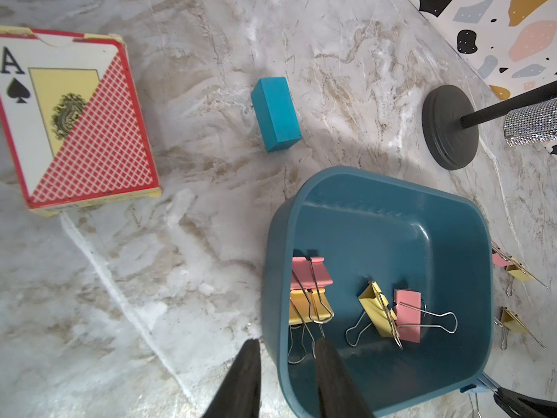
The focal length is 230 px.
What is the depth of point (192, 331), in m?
0.175
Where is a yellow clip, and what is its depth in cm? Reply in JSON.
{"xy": [375, 308], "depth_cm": 23.2}
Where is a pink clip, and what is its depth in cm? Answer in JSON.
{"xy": [408, 315], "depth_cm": 25.3}
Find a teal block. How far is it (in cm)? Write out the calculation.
Pixel: (275, 114)
Edges: (257, 118), (294, 107)
Span in the image = sqrt((294 - 257)**2 + (118 - 107)**2) = 39 px
True span ~ 3.3 cm
Depth = focal length * true span / span in the image = 230 * 3.3 / 39 = 19.5 cm
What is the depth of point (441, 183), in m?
0.332
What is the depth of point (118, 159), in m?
0.146
